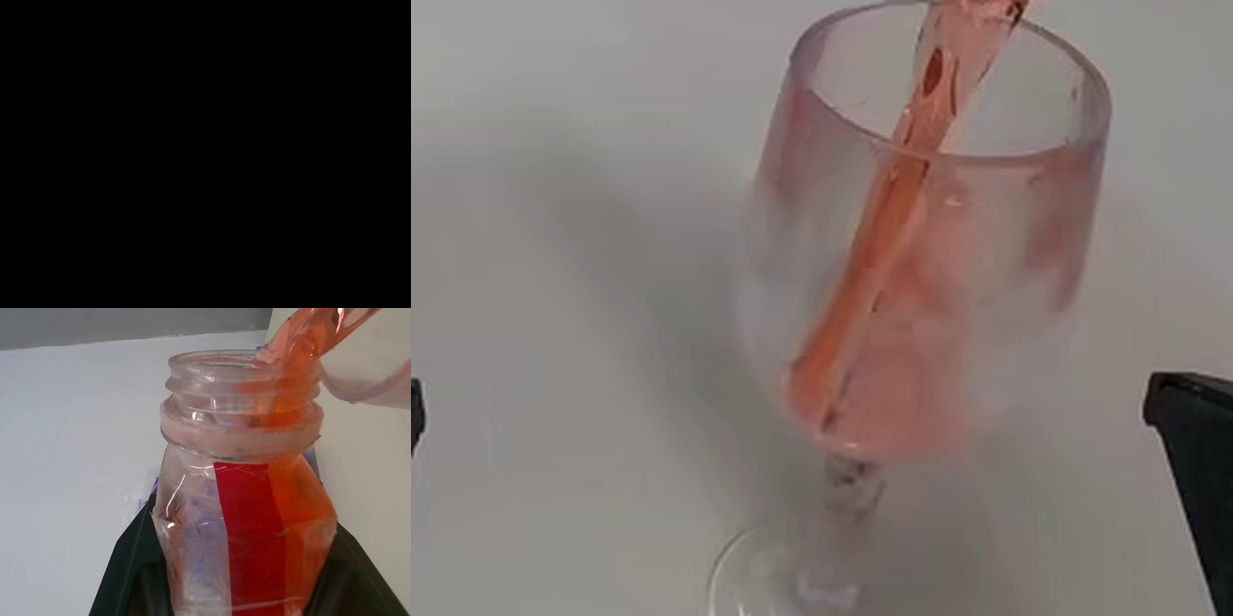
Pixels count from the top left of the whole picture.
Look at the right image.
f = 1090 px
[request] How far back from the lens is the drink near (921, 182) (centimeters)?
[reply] 18.0 centimeters
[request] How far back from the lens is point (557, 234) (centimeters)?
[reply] 40.7 centimeters
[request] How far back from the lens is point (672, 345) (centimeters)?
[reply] 37.2 centimeters
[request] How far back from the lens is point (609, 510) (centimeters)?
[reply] 31.7 centimeters
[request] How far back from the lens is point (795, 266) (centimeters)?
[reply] 20.2 centimeters
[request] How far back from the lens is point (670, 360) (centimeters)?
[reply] 36.7 centimeters
